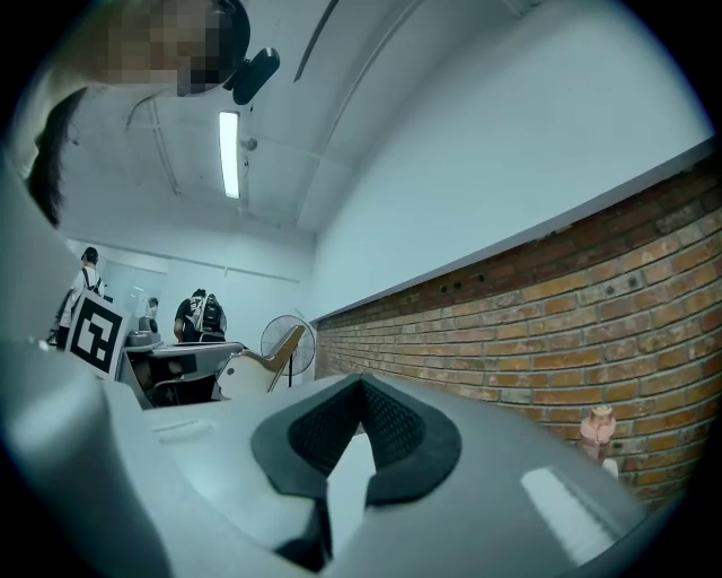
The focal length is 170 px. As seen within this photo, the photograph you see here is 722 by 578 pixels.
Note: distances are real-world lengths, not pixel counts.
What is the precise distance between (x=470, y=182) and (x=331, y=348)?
214.2 centimetres

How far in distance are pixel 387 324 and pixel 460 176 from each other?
988mm

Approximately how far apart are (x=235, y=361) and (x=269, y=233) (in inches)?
134.99

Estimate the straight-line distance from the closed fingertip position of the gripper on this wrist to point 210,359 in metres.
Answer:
0.159

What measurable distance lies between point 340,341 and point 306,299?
1432 millimetres

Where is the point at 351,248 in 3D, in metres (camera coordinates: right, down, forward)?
(-0.081, -0.382, 1.620)

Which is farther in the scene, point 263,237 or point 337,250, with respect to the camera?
point 263,237

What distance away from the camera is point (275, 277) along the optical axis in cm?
287.3

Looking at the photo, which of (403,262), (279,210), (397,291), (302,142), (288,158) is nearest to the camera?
(403,262)

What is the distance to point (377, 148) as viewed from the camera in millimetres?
1482

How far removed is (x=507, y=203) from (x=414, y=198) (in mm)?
546

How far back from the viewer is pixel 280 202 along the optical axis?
8.616 ft

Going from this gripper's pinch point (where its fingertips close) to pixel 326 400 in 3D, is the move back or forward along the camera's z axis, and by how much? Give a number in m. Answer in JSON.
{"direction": "back", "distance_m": 0.034}

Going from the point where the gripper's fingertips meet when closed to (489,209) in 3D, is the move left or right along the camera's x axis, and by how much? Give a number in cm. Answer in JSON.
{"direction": "right", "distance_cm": 49.1}

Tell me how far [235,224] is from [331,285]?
2.424 m

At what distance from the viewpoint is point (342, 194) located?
2.233 metres

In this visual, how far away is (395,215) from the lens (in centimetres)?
106.2

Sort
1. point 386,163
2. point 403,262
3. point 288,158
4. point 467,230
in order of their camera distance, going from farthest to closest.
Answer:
point 288,158
point 386,163
point 403,262
point 467,230

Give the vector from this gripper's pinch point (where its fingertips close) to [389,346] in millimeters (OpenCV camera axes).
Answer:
(212, 342, 1019)

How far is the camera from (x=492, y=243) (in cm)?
50.2

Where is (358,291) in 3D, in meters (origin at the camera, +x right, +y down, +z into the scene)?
(-0.013, 0.027, 1.362)

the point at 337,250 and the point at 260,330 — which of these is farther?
the point at 260,330

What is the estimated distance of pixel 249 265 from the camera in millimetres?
2703

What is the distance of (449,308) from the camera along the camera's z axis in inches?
30.45

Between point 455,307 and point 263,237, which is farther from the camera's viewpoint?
point 263,237

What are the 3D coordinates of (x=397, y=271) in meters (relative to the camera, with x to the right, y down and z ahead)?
(0.216, -0.097, 0.957)

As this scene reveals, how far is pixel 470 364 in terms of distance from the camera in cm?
61.7
